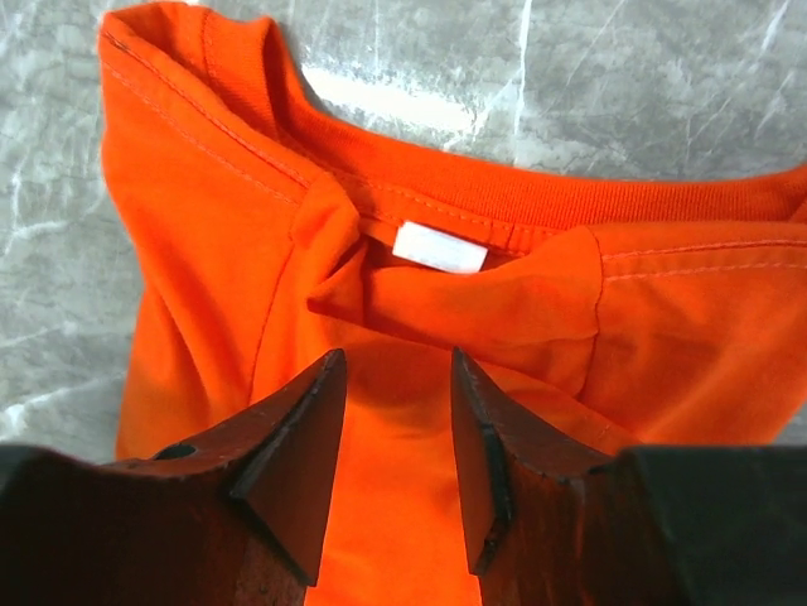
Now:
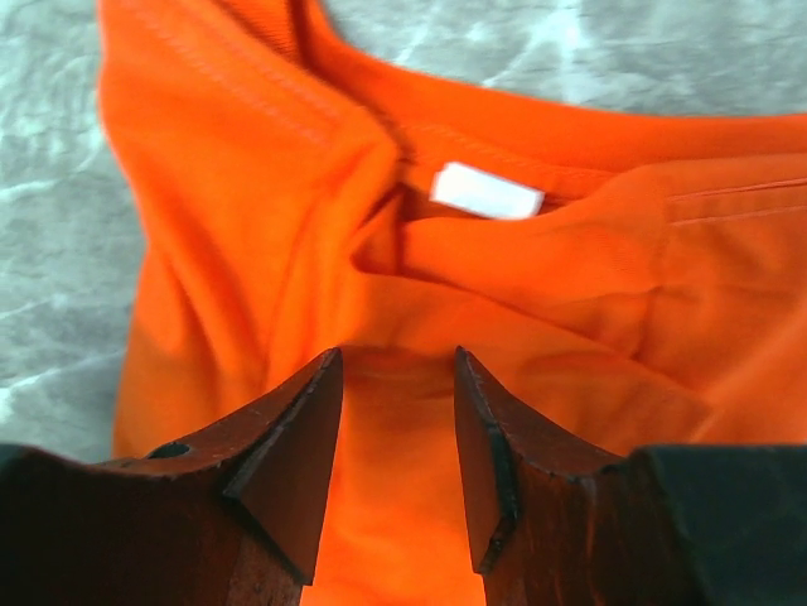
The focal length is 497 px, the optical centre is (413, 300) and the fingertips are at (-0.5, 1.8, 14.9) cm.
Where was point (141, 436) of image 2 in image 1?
[140, 451]
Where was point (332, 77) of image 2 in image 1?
[306, 143]
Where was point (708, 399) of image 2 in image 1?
[644, 437]
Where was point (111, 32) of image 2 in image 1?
[111, 105]
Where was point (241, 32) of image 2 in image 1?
[222, 108]
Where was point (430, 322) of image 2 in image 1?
[394, 361]
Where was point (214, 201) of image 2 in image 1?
[202, 249]
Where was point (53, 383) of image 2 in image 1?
[64, 401]
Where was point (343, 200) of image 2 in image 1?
[314, 251]
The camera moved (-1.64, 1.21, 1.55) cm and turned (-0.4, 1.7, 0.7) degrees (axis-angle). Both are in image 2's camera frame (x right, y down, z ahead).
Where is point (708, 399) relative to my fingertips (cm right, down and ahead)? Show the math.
Same point in image 1: (644, 437)
Lens distortion: small
Without the rotation = (644, 437) rotated by (0.4, -1.7, -0.7) degrees = (627, 429)
Parallax in x = 627 − 708 = -81 px
Pixels from centre = 627 − 413 = 214 px
Depth = (focal length × move right − pixels from centre × move ahead) ÷ parallax = (497 × (-1.64) − 214 × 1.55) ÷ (-81) = (-815.08 − 331.7) ÷ (-81) = -1146.78 ÷ (-81) = 14.2 cm
Right of the camera = (x − centre x) × depth ÷ focal length = (708 − 413) × 14.2 ÷ 497 = 8.4 cm
Down from the camera = (y − centre y) × depth ÷ focal length = (399 − 300) × 14.2 ÷ 497 = 2.8 cm
From the fingertips = (right, down, depth) − fingertips = (8.4, 2.8, 14.2) − (-0.5, 1.8, 14.9) = (8.9, 1.0, -0.7) cm
Between the fingers? no
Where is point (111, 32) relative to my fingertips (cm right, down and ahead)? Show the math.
Same point in image 1: (111, 105)
Lens distortion: small
Without the rotation = (111, 105) rotated by (0.4, -1.7, -0.7) degrees = (87, 101)
Parallax in y = 101 − 32 = 69 px
Pixels from centre = 101 − 300 = -199 px
Depth = (focal length × move down − pixels from centre × move ahead) ÷ parallax = (497 × 1.21 − (-199) × 1.55) ÷ 69 = (601.37 − (-308.45)) ÷ 69 = 909.82 ÷ 69 = 13.2 cm
Right of the camera = (x − centre x) × depth ÷ focal length = (111 − 413) × 13.2 ÷ 497 = -8.0 cm
Down from the camera = (y − centre y) × depth ÷ focal length = (32 − 300) × 13.2 ÷ 497 = -7.1 cm
From the fingertips = (right, down, depth) − fingertips = (-8.0, -7.1, 13.2) − (-0.5, 1.8, 14.9) = (-7.5, -8.9, -1.7) cm
Between the fingers? no
